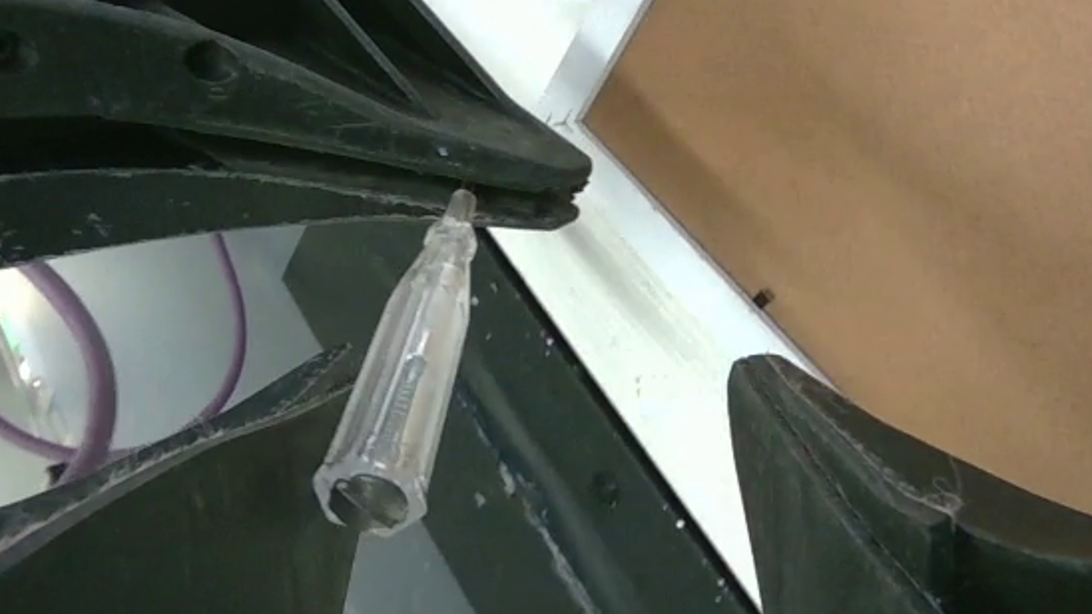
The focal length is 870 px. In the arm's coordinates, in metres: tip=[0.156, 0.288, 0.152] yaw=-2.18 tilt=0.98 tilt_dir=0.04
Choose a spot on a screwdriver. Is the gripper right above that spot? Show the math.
Screwdriver: at (373, 473)
Spot straight below the gripper: (551, 360)
Error right in the image ≈ 0.010 m (as if seen from straight overhead; perspective puts the point's pixel left of the landing spot)
Error up in the image ≈ -0.004 m
Image right, in the arm's axes = (cos(yaw), sin(yaw)) = (cos(-2.18), sin(-2.18)) = (-0.572, -0.820)
Image up, in the arm's axes = (-sin(yaw), cos(yaw)) = (0.820, -0.572)
Move = error right × image right + error up × image up = 0.010 × (-0.572, -0.820) + (-0.004) × (0.820, -0.572) = (-0.009, -0.006) m
Goal = tip + move = (0.156, 0.288) + (-0.009, -0.006) = (0.147, 0.282) m
Length of the move = √((-0.009)² + (-0.006)²) = 0.011 m
Lined up (within 0.02 m)? 0.011 < 0.02, so yes
